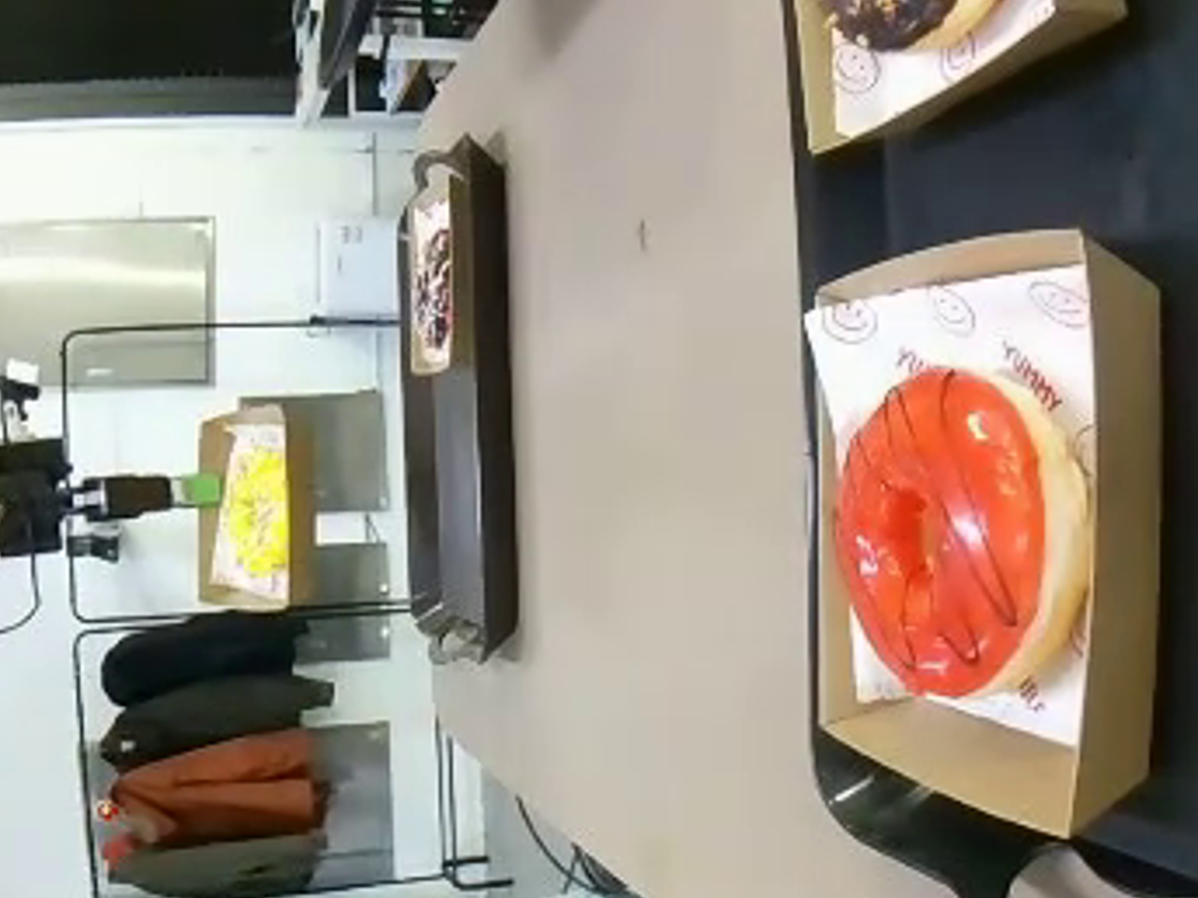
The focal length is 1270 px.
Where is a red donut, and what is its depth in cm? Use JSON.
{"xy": [959, 520], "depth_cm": 31.8}
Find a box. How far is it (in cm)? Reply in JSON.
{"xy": [1039, 781], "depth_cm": 30.9}
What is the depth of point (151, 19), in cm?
348.9
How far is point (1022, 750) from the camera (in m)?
0.322
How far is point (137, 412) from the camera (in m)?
3.772
